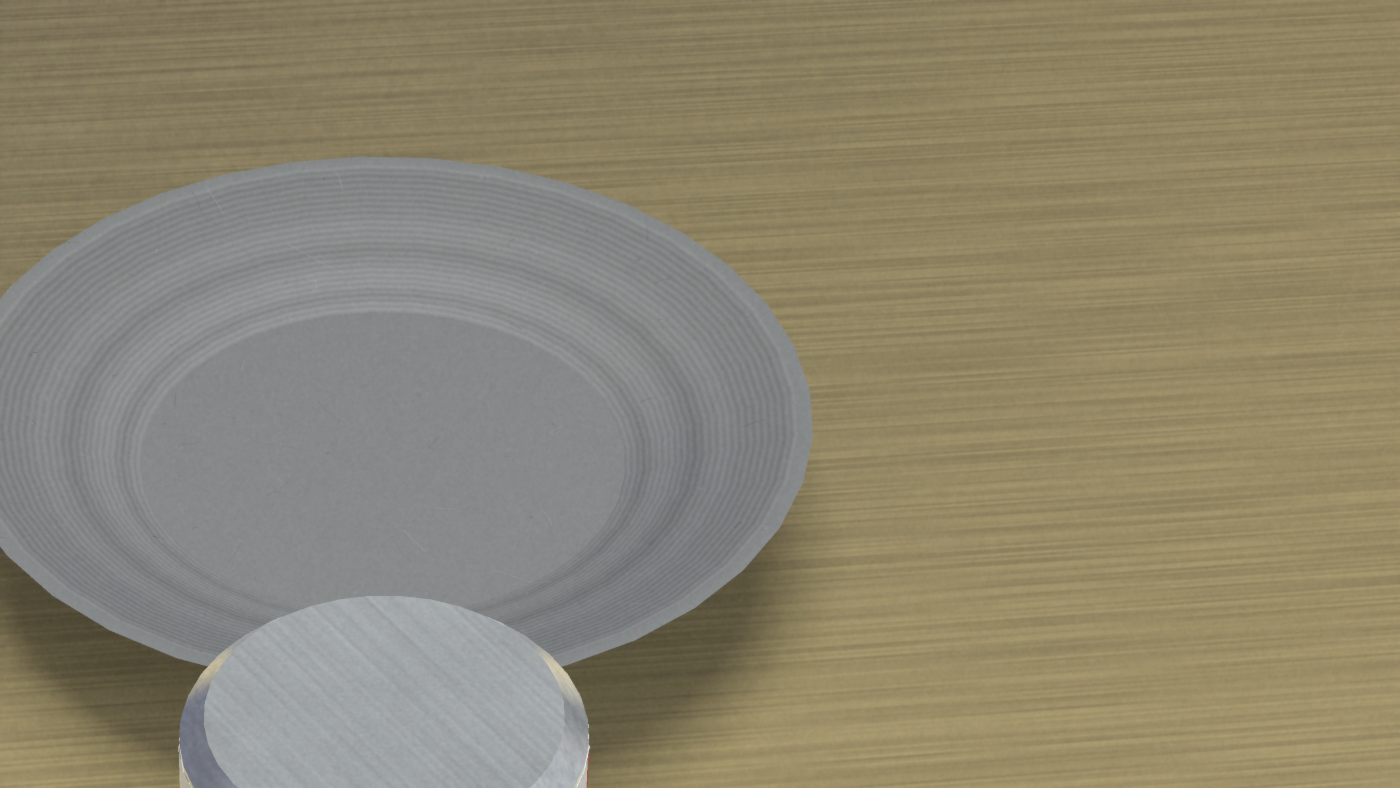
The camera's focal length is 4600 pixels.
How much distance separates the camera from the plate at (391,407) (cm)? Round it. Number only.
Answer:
99
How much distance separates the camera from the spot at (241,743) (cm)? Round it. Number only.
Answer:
73
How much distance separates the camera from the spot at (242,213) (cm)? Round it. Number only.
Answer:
103
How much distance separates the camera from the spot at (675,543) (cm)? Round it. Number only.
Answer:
95
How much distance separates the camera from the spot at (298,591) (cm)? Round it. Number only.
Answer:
94
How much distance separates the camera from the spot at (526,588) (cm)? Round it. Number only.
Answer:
95
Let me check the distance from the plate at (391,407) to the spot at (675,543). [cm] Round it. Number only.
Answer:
8
